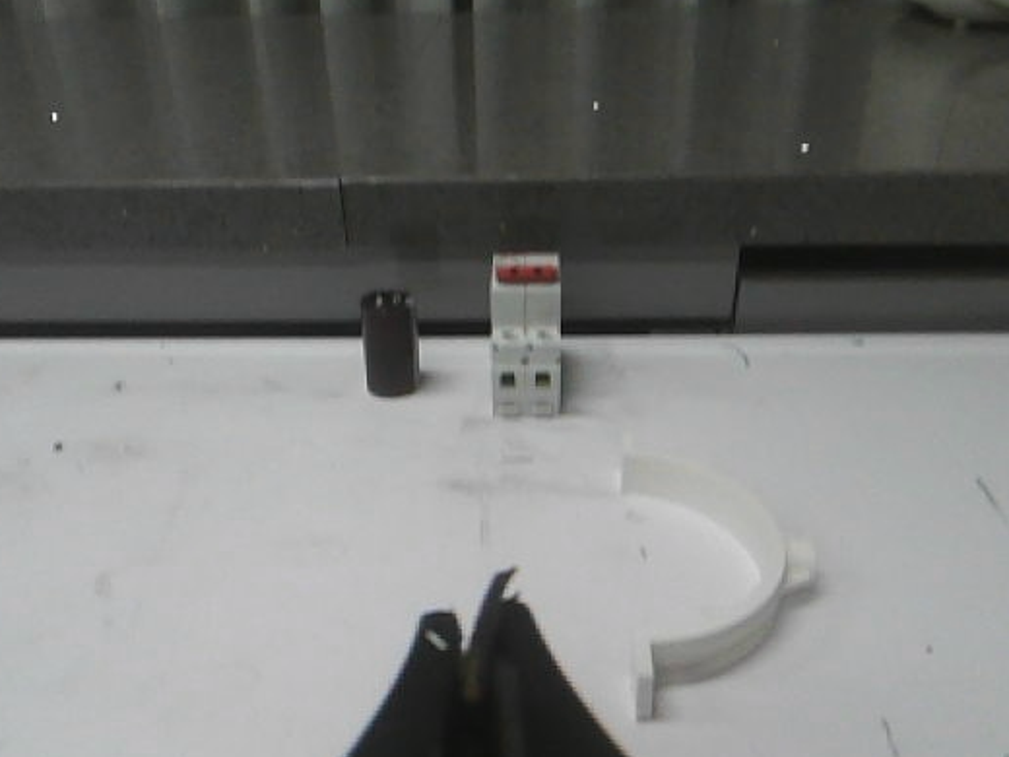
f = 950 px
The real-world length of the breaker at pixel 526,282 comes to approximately 8 centimetres.
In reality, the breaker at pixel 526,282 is 3 centimetres wide.
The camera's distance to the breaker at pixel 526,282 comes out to 48 centimetres.
